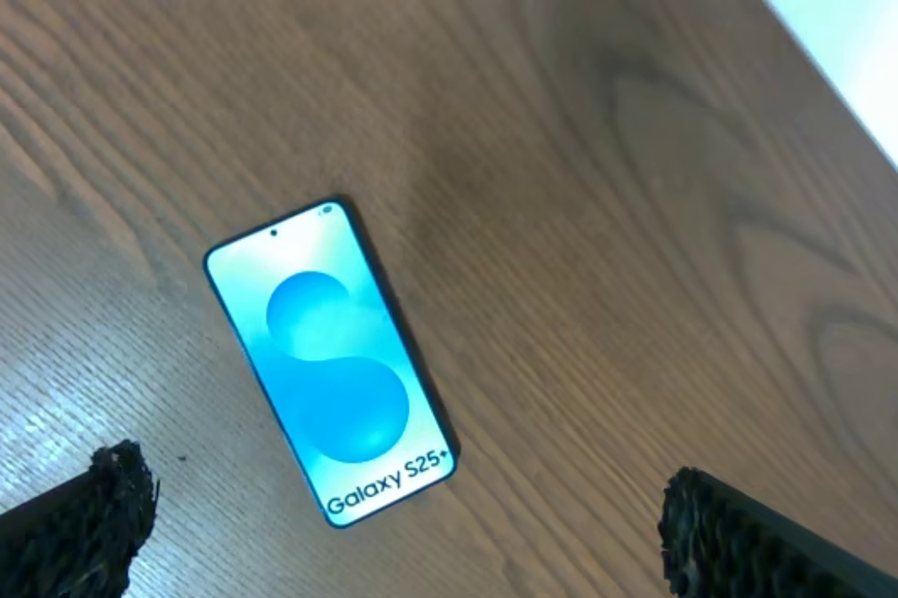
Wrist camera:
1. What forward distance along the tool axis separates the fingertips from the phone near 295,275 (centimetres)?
17.8
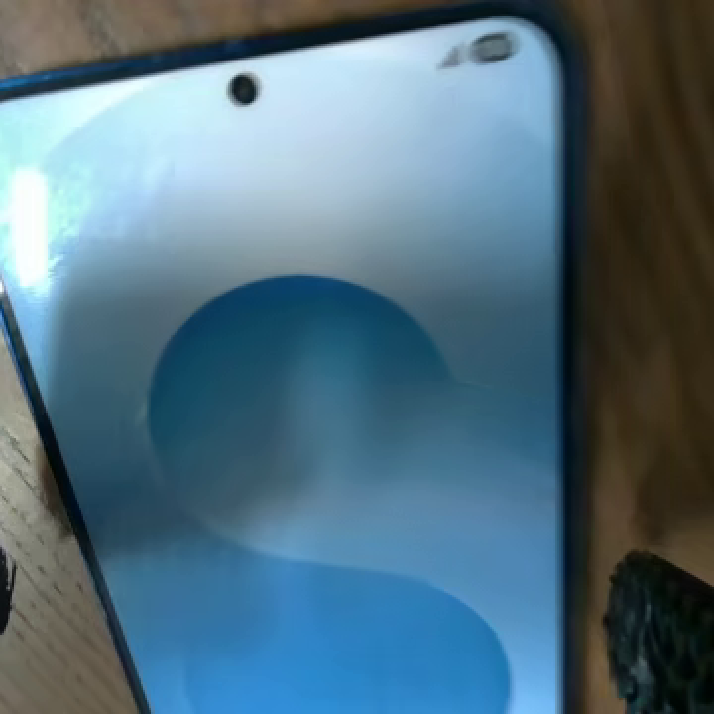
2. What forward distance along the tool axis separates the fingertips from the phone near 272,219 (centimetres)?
1.4
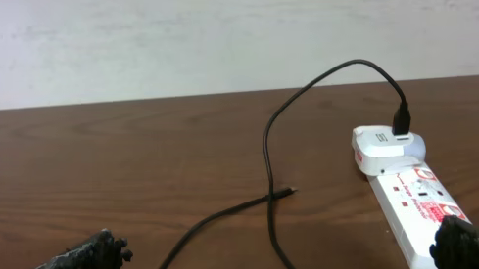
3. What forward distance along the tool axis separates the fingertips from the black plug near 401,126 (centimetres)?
24.1
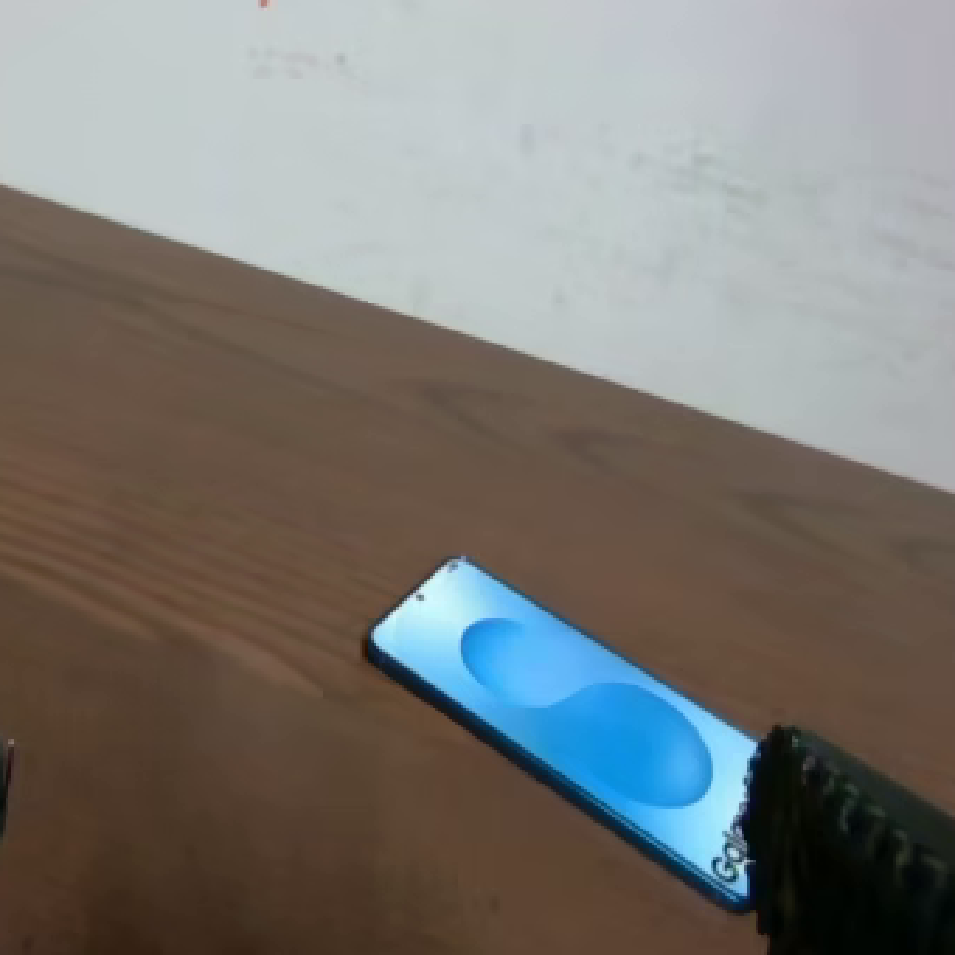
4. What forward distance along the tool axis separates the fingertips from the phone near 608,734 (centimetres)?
18.1
